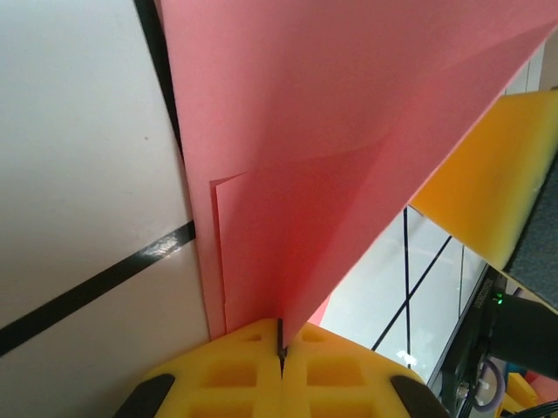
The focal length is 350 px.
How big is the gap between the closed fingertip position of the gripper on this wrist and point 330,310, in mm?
34

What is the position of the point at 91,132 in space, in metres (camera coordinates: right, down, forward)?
(-0.030, -0.013, 0.055)

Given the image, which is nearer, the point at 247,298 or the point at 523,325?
the point at 247,298

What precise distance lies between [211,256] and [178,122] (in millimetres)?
29

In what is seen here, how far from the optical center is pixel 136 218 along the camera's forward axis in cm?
6.3

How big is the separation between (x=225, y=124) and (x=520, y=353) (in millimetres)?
350

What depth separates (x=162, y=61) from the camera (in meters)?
0.062

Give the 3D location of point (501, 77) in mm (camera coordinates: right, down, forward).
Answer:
(41, -24, 62)

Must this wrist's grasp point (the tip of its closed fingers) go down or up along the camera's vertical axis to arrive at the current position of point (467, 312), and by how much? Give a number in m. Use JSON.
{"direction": "down", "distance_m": 0.057}

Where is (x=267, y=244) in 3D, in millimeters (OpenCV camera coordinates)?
(-2, 8, 83)

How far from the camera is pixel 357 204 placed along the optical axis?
80mm

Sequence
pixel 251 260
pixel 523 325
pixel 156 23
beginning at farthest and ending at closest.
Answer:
pixel 523 325, pixel 251 260, pixel 156 23

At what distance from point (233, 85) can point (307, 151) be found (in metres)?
0.022

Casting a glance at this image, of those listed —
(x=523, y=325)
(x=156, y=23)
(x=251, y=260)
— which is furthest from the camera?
(x=523, y=325)

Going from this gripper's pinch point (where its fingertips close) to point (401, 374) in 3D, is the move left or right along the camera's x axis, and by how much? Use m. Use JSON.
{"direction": "right", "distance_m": 0.022}

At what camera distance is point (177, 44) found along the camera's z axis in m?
0.060

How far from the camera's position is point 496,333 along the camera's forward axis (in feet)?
1.016

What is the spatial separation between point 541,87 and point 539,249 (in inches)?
19.87

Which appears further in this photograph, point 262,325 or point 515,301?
point 515,301

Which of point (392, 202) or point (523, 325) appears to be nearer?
point (392, 202)

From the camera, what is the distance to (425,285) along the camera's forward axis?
201 millimetres

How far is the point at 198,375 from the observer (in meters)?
0.066

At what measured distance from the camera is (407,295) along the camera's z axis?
0.180m

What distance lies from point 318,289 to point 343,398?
30 millimetres

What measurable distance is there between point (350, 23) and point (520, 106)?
36 millimetres

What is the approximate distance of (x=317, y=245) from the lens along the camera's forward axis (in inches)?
3.38

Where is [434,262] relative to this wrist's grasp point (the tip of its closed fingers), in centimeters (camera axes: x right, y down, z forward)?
(9.3, -0.3, 11.3)
